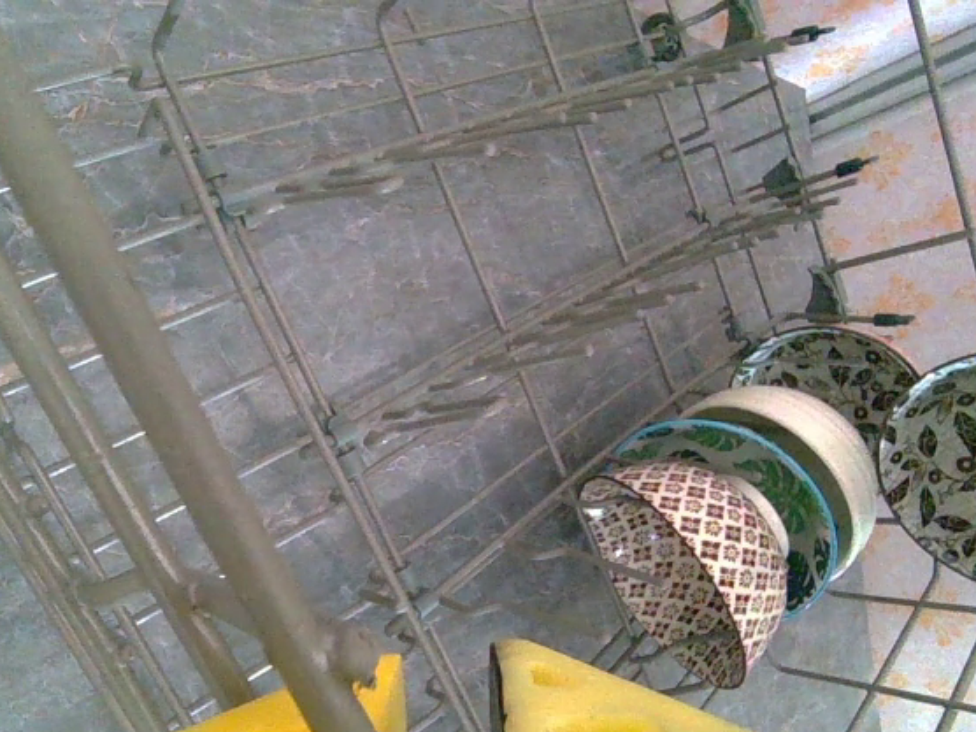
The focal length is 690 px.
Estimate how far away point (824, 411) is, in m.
0.341
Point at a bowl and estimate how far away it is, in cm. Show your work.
Pixel: (678, 522)
Edges: (618, 468), (766, 647)
Size in the image = √((766 - 618)² + (647 - 468)²) = 232 px
True size ≈ 9.8 cm
Depth = focal length × true size / size in the image = 690 × 9.8 / 232 = 29.1 cm
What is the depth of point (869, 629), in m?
0.621
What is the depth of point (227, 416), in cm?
29.8
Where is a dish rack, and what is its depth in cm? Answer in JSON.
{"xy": [581, 281], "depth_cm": 43.7}
